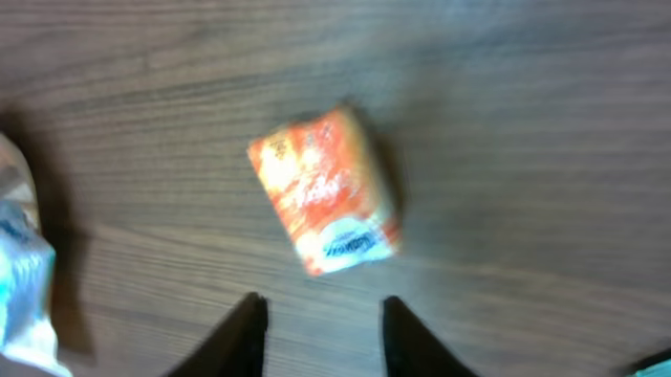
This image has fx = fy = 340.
from the fingertips, is the packet @ (x=316, y=167) under 10 centimetres away -> yes
